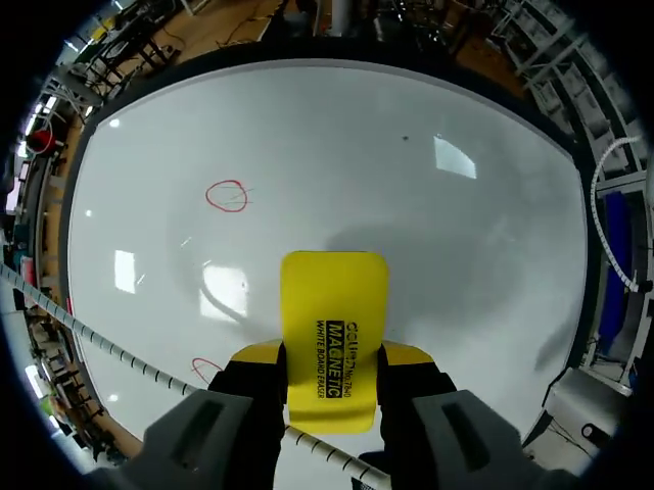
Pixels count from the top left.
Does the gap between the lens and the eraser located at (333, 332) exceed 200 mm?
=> No.
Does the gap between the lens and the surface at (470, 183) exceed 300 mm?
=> No.
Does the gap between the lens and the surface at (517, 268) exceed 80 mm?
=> Yes.
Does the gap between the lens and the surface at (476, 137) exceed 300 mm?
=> No.
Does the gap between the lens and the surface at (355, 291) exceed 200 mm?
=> No.
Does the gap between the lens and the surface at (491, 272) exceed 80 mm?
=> Yes.
